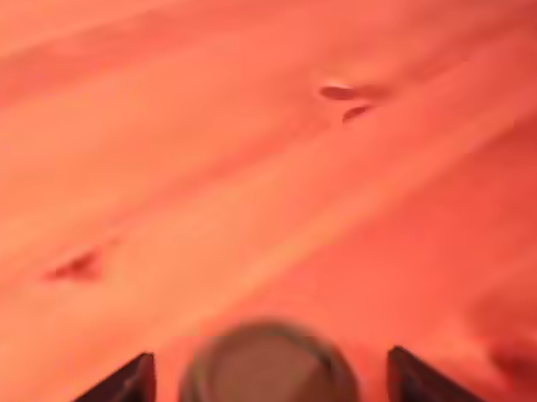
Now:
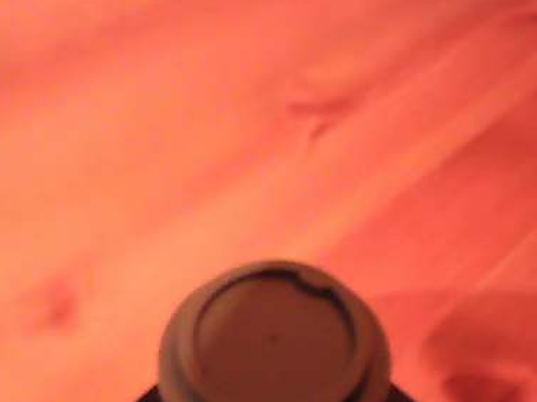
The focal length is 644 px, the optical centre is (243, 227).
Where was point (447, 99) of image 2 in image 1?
[483, 91]
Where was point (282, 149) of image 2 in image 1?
[315, 130]
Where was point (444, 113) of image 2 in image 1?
[481, 103]
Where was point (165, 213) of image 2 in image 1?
[194, 184]
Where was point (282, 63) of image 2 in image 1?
[315, 56]
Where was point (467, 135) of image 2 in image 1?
[505, 122]
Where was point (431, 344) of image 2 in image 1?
[475, 312]
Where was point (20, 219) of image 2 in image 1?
[46, 185]
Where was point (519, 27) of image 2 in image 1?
out of view
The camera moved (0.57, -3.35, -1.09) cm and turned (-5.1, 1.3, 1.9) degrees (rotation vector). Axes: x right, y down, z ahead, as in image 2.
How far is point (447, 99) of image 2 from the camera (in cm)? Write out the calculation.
Same point in image 1: (483, 91)
Lens distortion: small
Corrected for the turn = (483, 91) rotated by (5.1, -1.3, -1.9) degrees = (466, 23)
Parallax in y = 23 - 99 = -76 px
Pixels from centre = 23 - 227 = -204 px
Depth = (focal length · move down - pixels from centre · move ahead) / parallax = (644 · (-3.35) - (-204) · (-1.09)) / (-76) = (-2157.4 - 222.36) / (-76) = -2379.76 / (-76) = 31.3 cm
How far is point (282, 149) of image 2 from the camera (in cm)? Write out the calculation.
Same point in image 1: (315, 130)
Lens distortion: small
Corrected for the turn = (315, 130) rotated by (5.1, -1.3, -1.9) degrees = (297, 69)
Parallax in y = 69 - 149 = -80 px
Pixels from centre = 69 - 227 = -158 px
Depth = (focal length · move down - pixels from centre · move ahead) / parallax = (644 · (-3.35) - (-158) · (-1.09)) / (-80) = (-2157.4 - 172.22) / (-80) = -2329.62 / (-80) = 29.1 cm
